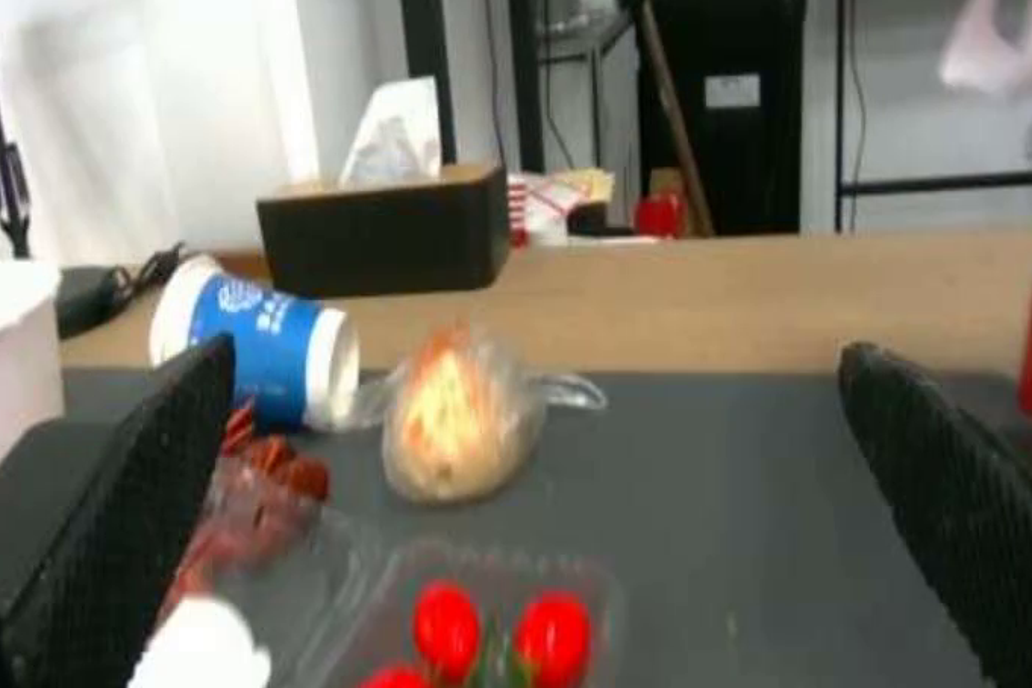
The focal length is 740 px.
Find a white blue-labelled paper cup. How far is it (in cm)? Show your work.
Pixel: (296, 344)
Edges: (158, 307), (354, 388)
Apparent size = √((354 - 158)² + (388 - 307)²) = 212 px
Physical size ≈ 13.4 cm
Depth = focal length × physical size / apparent size = 740 × 13.4 / 212 = 46.8 cm
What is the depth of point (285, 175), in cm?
77.4
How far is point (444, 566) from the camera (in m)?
0.320
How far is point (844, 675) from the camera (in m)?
0.282
